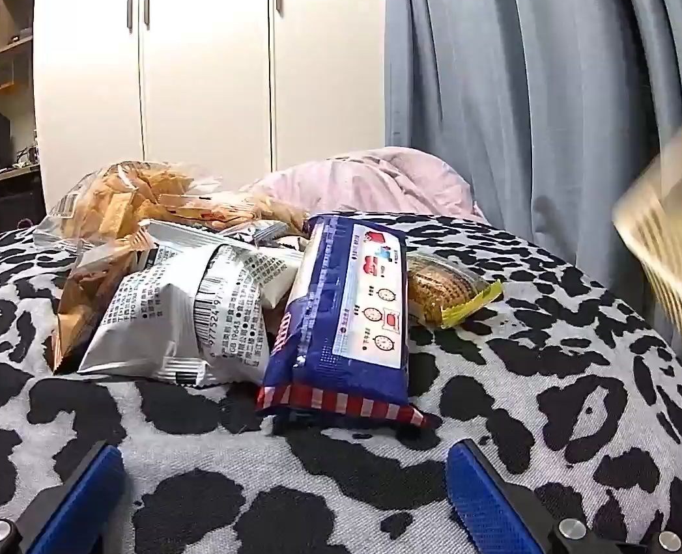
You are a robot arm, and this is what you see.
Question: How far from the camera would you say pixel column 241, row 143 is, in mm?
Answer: Around 1286 millimetres

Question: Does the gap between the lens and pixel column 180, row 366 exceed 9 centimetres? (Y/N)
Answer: Y

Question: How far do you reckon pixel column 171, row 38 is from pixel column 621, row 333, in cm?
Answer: Around 144.4 centimetres

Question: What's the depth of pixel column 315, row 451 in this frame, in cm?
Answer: Around 11.8 centimetres

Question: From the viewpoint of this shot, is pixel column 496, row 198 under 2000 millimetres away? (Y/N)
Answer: Y

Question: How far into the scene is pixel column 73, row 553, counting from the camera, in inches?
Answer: Around 2.3 inches

